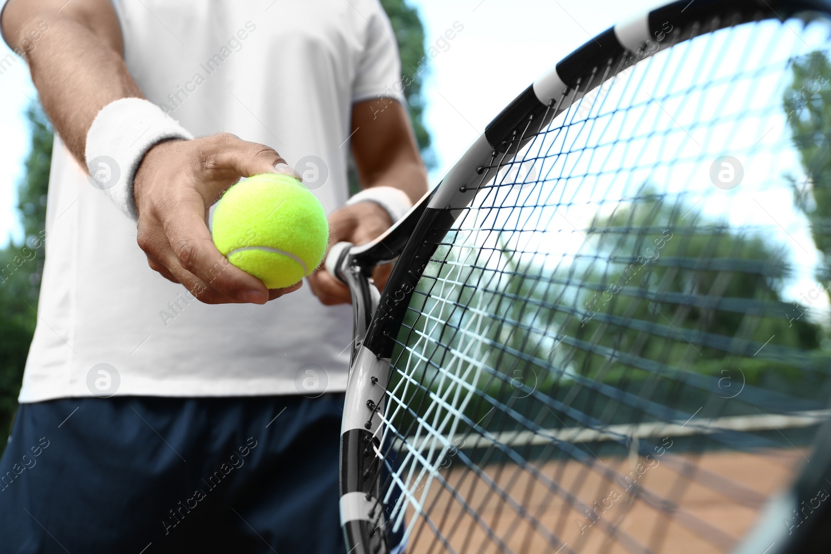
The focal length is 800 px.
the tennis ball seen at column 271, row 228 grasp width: 6.5 centimeters
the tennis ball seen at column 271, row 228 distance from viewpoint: 48.9 centimeters
